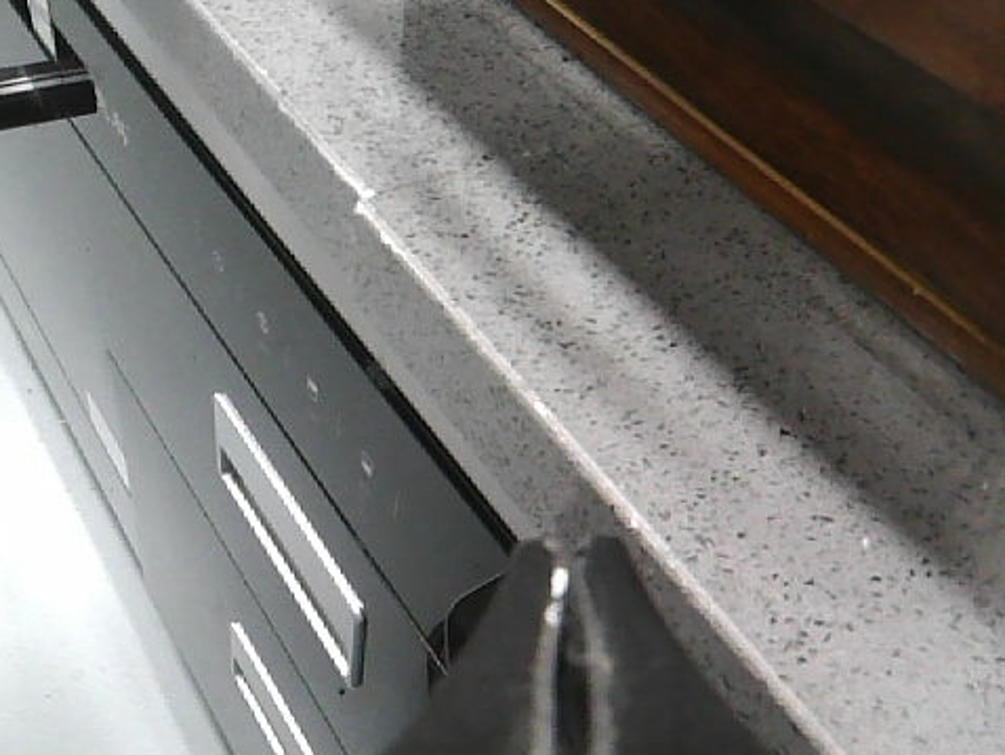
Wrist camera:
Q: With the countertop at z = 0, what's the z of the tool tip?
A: Approx. 95 millimetres.
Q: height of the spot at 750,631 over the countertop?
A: Approx. 0 millimetres.
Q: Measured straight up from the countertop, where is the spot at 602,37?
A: Approx. 15 millimetres.
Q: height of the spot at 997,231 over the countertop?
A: Approx. 44 millimetres.
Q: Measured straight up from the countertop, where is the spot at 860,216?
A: Approx. 21 millimetres.
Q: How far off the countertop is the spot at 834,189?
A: Approx. 24 millimetres.
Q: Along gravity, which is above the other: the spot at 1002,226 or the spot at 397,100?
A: The spot at 1002,226.
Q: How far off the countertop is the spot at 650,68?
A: Approx. 17 millimetres.
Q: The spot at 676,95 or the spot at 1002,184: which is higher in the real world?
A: The spot at 1002,184.
